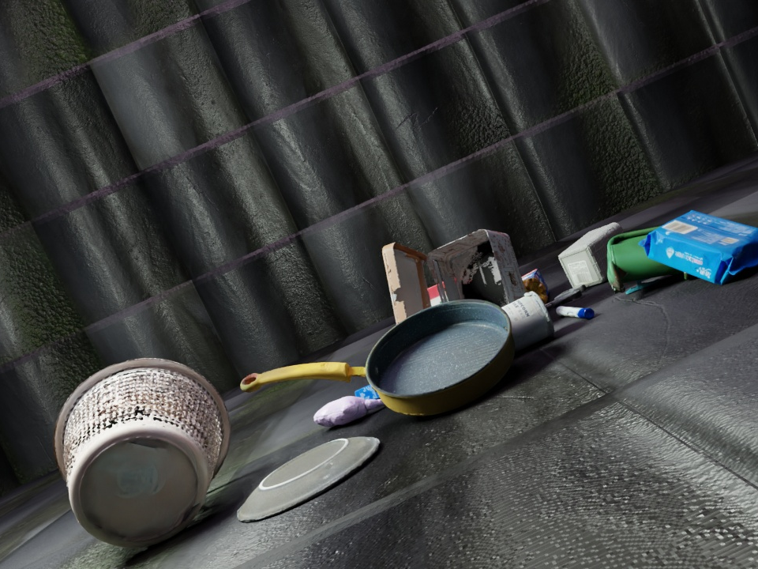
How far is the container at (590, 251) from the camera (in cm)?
138.9
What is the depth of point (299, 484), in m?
0.83
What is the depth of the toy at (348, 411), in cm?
109.3
